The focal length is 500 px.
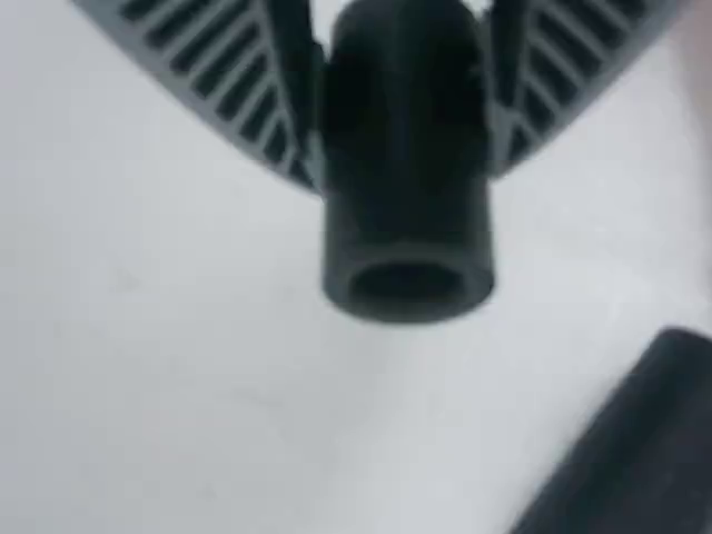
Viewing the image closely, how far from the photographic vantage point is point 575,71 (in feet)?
0.211

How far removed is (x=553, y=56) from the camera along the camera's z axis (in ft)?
0.210

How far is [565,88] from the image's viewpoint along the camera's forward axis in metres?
0.068

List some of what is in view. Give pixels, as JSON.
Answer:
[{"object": "black sleeve", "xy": [407, 234]}]

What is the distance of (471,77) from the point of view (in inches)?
3.36

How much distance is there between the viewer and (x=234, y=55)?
70 mm

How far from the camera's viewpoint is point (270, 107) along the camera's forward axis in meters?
0.082

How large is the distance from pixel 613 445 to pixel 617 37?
145 millimetres

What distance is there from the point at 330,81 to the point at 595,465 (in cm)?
14.9

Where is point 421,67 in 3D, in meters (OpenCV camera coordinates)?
(0.009, -0.034, 0.084)

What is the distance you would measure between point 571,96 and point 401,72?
0.094ft

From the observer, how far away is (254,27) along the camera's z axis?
2.65 inches

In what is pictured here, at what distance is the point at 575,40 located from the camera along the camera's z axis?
62 millimetres

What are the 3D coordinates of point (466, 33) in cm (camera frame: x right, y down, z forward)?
(1.6, -3.9, 8.4)

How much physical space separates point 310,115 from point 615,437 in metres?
0.144
